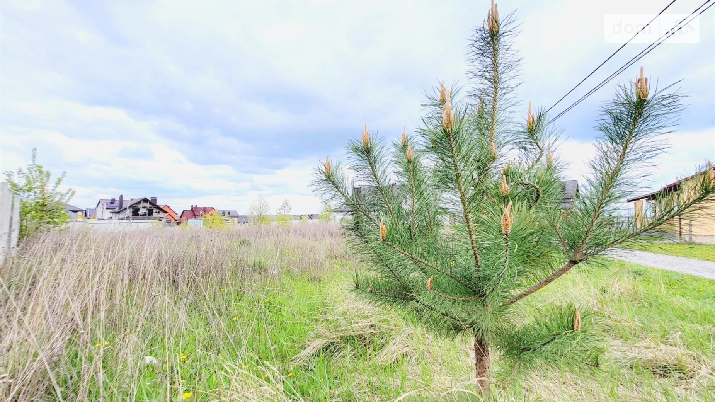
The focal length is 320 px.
The camera is separated from the pine branch at pixel (463, 200) by 5.2 ft.
Between the pine branch at pixel (463, 200) and the pine tree trunk at pixel (482, 365), the distance is 3.6 ft.
The distance from the camera to the pine tree trunk comes out to 6.4 ft.
The real-world distance between the point at (547, 227) and the point at (423, 183) is approximately 2.2 ft.
The distance from the point at (368, 167) to the point at (380, 193) is 0.6 ft.
The point at (380, 193) has a depth from the camera of 6.4 ft.
From the lens, the point at (368, 167) is about 6.3 ft away.
The distance between the lens and the point at (547, 227) is 5.4 ft.
